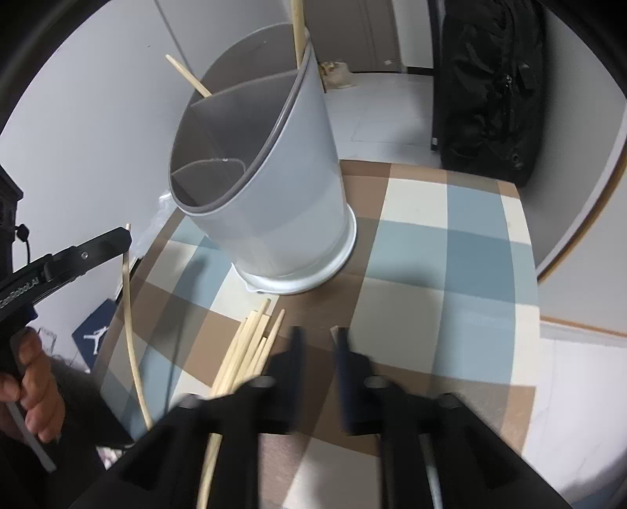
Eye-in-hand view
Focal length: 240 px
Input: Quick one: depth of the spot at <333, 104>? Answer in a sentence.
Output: The distance from the camera to the spot at <333, 104> is 129.4 centimetres.
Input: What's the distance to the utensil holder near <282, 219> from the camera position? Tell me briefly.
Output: The depth of the utensil holder near <282, 219> is 12.7 centimetres.
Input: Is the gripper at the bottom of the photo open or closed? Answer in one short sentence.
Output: The gripper is open, with a gap between its two fingers.
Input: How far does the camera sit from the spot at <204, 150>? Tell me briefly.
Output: The spot at <204, 150> is at a depth of 14.3 centimetres.
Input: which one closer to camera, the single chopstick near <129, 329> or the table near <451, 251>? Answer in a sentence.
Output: Depth-wise, of the single chopstick near <129, 329> and the table near <451, 251>, the nearer is the single chopstick.
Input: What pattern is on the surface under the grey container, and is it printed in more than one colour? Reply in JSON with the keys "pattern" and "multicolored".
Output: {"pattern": "checkered", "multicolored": true}
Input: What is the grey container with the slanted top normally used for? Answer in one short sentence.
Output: It is normally used to hold utensils upright.
